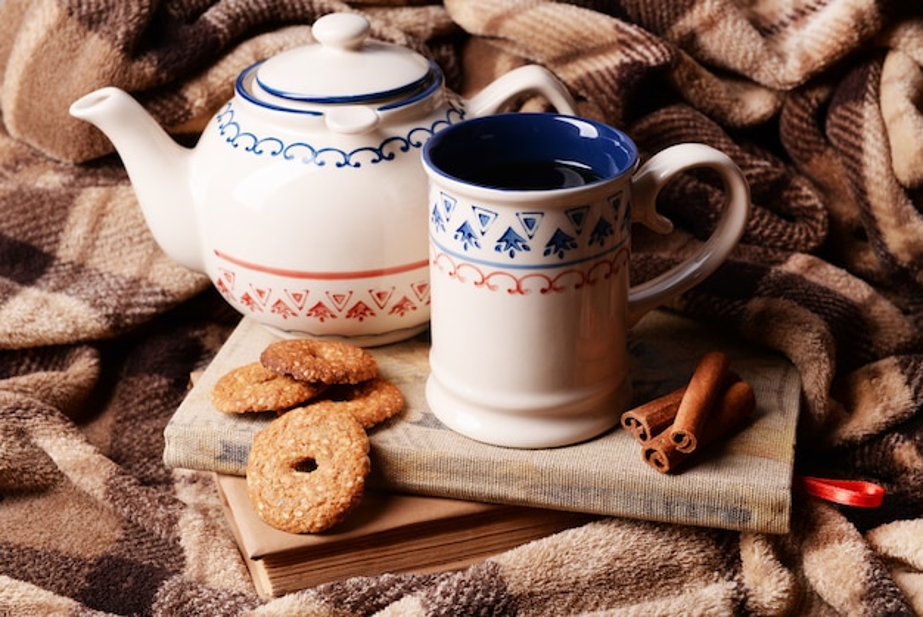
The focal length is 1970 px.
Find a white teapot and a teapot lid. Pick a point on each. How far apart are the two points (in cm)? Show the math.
White teapot: at (310, 182), depth ≈ 82.0 cm
Teapot lid: at (341, 67), depth ≈ 82.6 cm
Gap in the image plane ≈ 5.0 cm
Depth gap = 82.6 − 82.0 = 0.6 cm
Total distance = √(gap in the image plane² + depth gap²) = √(5.0² + 0.6²) = 5.0 cm
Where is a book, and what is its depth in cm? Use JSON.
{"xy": [562, 470], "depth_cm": 78.9}
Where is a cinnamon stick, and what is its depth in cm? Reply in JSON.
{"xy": [711, 431], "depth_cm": 79.7}
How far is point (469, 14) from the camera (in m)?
0.956
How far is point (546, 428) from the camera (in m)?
0.797
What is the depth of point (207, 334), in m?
0.974
